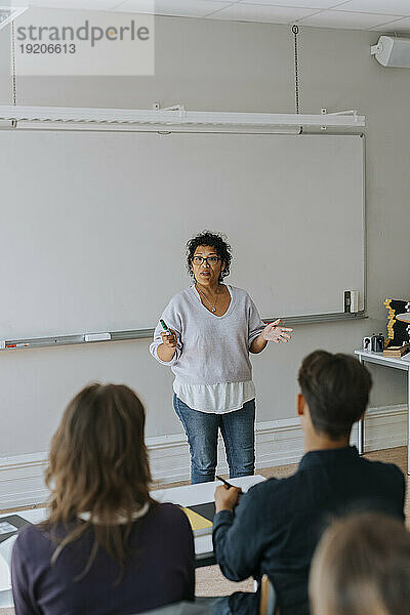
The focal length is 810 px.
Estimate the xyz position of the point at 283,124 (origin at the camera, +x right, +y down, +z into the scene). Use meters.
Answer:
(0.43, -1.00, 4.42)

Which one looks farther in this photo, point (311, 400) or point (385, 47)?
point (385, 47)

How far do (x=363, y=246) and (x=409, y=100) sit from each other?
1060mm

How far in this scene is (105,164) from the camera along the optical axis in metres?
4.59

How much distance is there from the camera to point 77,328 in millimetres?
4574

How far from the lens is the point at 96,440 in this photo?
166 cm

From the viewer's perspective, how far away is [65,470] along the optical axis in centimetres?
167

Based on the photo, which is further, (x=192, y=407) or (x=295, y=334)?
(x=295, y=334)

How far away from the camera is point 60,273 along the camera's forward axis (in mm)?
4508

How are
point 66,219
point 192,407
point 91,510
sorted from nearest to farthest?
1. point 91,510
2. point 192,407
3. point 66,219

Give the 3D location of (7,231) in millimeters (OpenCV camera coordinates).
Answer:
(-1063, -411, 4363)

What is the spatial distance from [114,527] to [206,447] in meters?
2.06

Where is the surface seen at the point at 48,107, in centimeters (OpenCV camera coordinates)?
(-79, -101, 410)

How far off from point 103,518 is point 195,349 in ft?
6.76

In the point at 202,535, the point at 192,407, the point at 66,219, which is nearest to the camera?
the point at 202,535

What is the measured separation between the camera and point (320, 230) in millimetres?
5262

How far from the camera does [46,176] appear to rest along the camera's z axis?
175 inches

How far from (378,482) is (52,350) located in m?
2.97

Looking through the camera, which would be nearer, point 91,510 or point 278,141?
point 91,510

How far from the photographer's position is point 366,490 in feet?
6.07

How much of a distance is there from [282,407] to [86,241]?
5.65ft

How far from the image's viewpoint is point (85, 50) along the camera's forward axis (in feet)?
14.8

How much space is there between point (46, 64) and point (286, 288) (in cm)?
199
